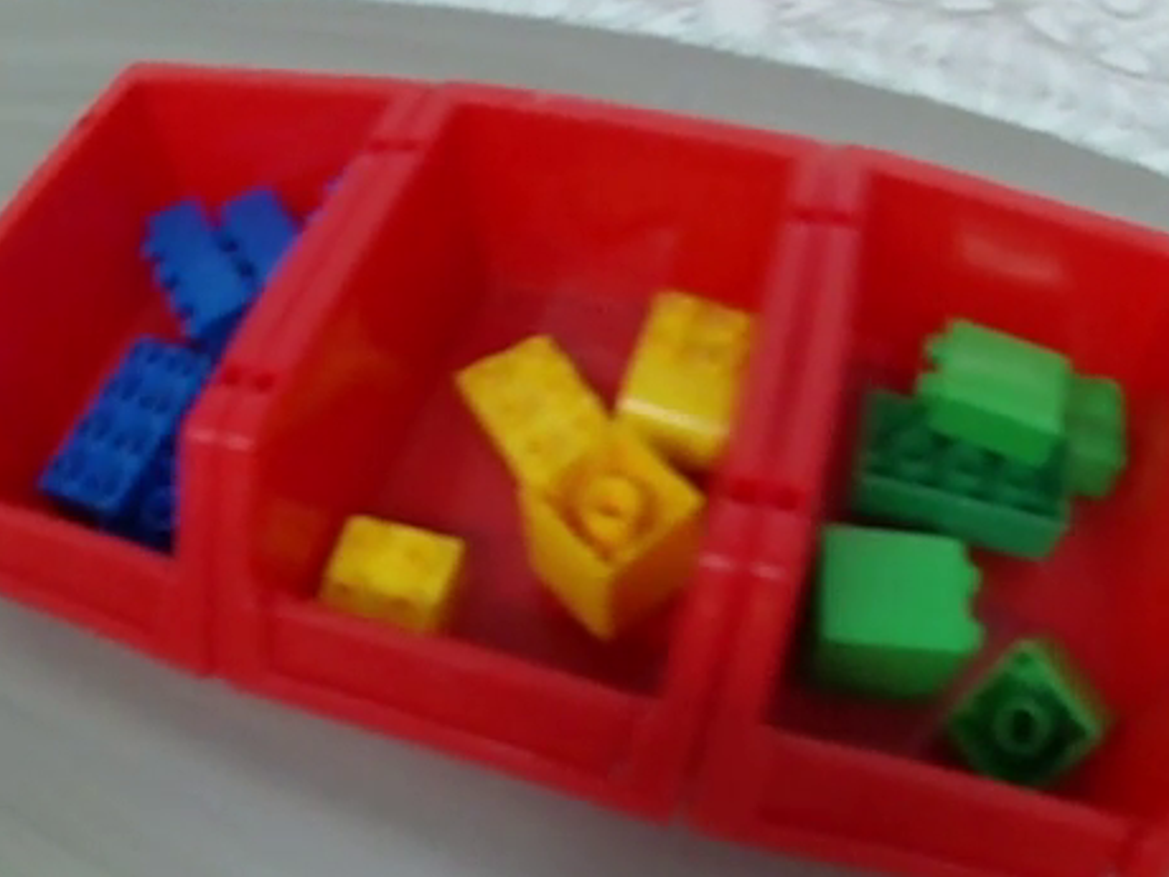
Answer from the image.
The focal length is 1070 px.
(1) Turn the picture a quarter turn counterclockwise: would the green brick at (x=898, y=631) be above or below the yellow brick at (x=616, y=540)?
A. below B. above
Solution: B
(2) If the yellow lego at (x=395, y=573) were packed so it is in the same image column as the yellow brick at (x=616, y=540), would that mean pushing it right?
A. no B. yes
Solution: B
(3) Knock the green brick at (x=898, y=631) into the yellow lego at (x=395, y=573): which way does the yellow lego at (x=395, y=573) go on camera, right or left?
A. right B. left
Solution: B
